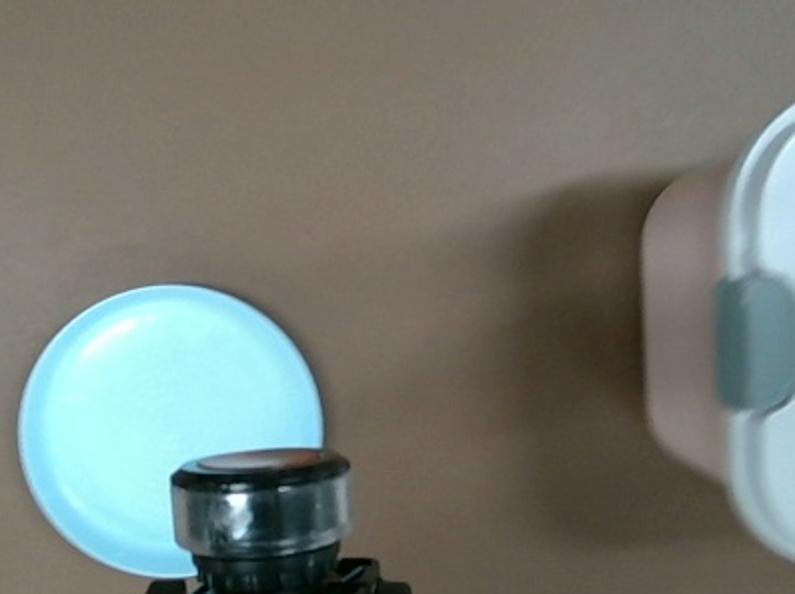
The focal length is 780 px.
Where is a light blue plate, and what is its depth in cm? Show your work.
Location: (161, 379)
Opposite edges: (53, 523), (263, 316)
Apparent size = √((263 − 53)² + (523 − 316)²) = 295 px
Physical size ≈ 18.5 cm
Depth = focal length × physical size ÷ apparent size = 780 × 18.5 ÷ 295 = 48.9 cm
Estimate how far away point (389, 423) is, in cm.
51.5
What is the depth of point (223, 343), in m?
0.489
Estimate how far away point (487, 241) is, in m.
0.508
